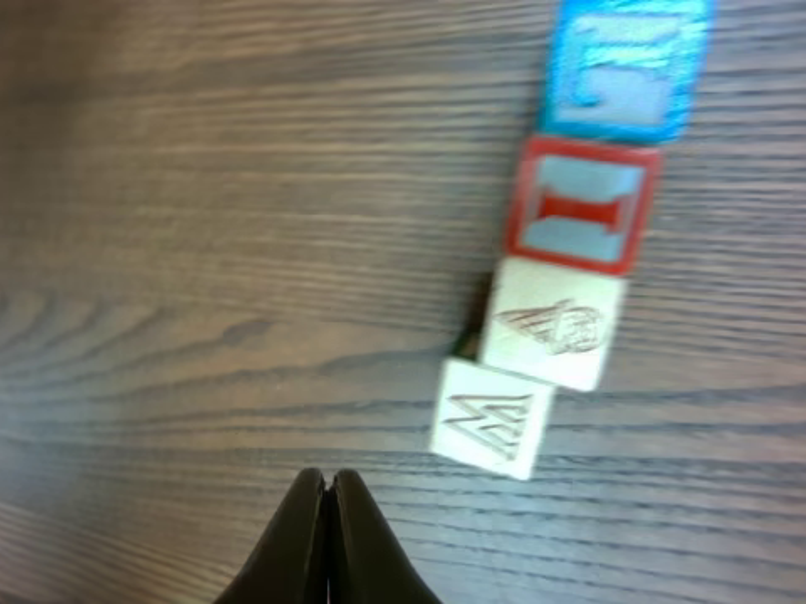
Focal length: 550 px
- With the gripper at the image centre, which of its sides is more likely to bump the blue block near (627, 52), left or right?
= right
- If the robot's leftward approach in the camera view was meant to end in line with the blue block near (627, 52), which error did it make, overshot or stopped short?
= overshot
